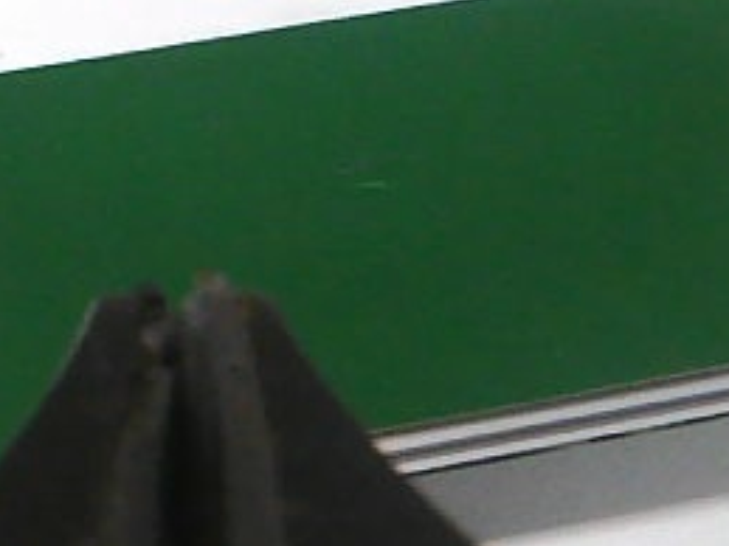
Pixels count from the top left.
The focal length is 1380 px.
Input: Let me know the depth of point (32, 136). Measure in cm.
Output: about 41.0 cm
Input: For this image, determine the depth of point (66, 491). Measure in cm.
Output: about 8.5 cm
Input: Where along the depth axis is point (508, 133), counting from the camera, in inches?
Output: about 16.7 in
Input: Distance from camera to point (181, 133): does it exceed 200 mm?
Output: yes
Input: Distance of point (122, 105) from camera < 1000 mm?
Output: yes
